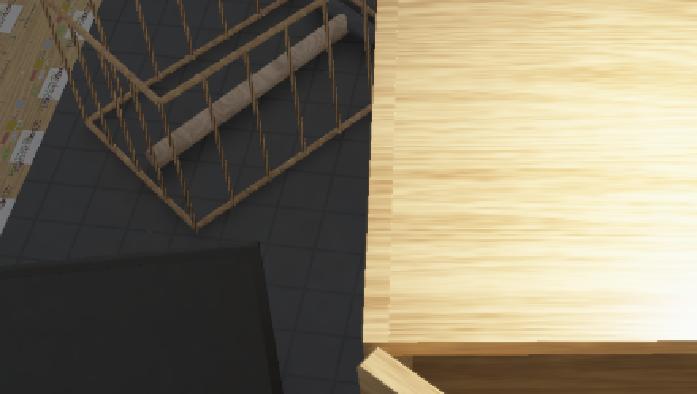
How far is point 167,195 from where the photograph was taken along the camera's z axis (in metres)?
1.357

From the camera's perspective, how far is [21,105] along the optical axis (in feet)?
8.826

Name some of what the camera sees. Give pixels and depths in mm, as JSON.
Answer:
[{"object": "hammer", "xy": [268, 76], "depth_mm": 1445}]

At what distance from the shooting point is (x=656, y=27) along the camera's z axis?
679mm

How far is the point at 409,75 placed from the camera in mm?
670

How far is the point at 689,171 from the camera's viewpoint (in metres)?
0.614

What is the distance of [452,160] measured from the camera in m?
0.630

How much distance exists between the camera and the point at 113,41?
5.025 ft
